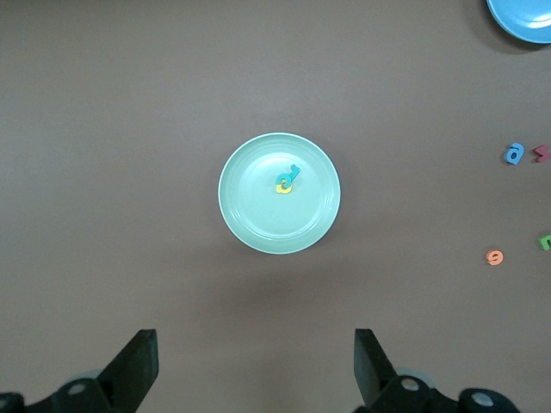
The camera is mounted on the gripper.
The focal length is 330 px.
In camera coordinates, the spot at pixel column 47, row 366 has a depth of 61 cm.
In camera coordinates, the spot at pixel column 409, row 249 has a depth of 58 cm.
In camera coordinates, the spot at pixel column 15, row 78 has a depth of 54 cm.
In camera coordinates, the spot at pixel column 491, row 70 has a depth of 54 cm.
In camera coordinates, the spot at pixel column 442, row 47 has a depth of 53 cm.
In camera coordinates, the spot at pixel column 147, row 147 has a depth of 55 cm.
As the crow flies, the spot at pixel column 491, row 70 to the spot at pixel column 47, row 366 is 93 cm.
Measured point to point, the spot at pixel column 225, row 286 and the spot at pixel column 15, row 78 are 49 cm apart.
